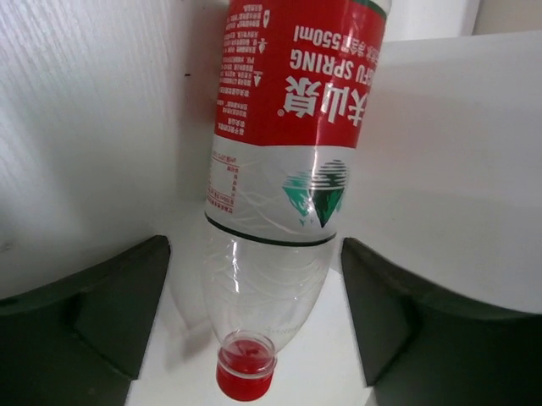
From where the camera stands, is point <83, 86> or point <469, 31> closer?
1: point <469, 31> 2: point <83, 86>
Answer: 2
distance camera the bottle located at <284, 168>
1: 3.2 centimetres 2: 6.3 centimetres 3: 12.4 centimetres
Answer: 3
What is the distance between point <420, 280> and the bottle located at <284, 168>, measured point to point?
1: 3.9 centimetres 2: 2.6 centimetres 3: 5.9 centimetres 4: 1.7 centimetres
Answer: 3
